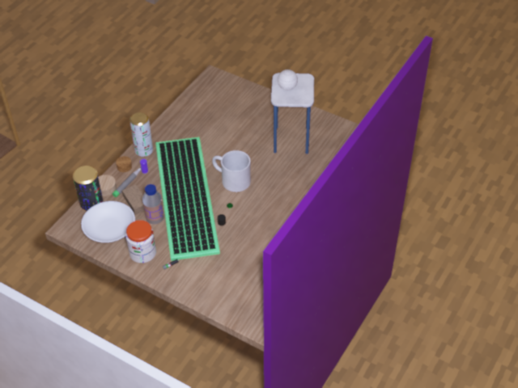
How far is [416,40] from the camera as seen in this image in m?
3.979

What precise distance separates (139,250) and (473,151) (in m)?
1.716

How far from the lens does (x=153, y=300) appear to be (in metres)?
3.064

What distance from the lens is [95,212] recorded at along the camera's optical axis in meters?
2.431

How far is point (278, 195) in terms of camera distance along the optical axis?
8.171 ft

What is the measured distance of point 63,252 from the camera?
320.5 cm

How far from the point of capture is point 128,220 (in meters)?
2.418

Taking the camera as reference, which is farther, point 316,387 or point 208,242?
point 316,387

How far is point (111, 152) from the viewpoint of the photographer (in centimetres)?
353.5

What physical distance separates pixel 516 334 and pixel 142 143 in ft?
4.607

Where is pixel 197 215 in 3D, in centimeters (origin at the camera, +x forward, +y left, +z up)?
(242.2, 16.9, -5.8)

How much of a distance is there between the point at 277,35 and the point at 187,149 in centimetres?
156.3

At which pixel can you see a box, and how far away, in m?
[133, 199], 2.451 m

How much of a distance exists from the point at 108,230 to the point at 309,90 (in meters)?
0.676

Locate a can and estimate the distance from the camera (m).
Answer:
(141,134), 2.521 m

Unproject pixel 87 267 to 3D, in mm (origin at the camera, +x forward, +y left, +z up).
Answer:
(3158, 608, -263)

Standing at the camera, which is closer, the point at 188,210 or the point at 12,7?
the point at 188,210

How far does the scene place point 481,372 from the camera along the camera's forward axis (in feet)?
9.409

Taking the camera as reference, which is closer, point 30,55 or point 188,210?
point 188,210
